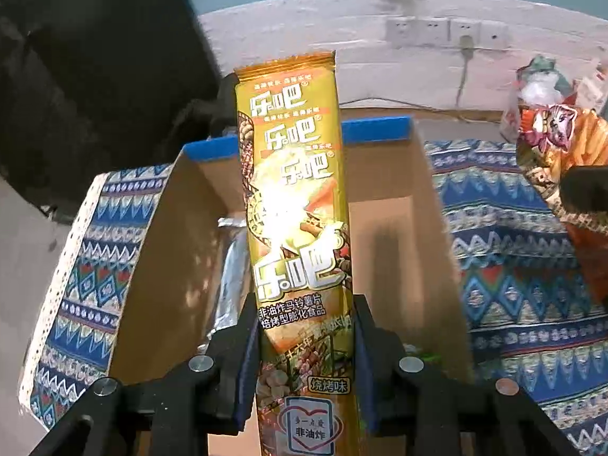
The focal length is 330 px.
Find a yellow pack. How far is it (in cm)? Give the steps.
Position in the image: (295, 201)
Endpoints: (255, 302), (353, 295)
Apparent size = sqrt((353 - 255)^2 + (302 - 295)^2) = 98 px
Actual size ≈ 3.1 cm
Depth = focal length * actual size / apparent size = 330 * 3.1 / 98 = 10.4 cm
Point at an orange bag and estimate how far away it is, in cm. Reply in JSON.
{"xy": [570, 158], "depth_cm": 10.2}
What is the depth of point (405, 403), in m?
0.067
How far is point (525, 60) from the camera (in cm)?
66.9
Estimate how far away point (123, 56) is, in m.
0.529
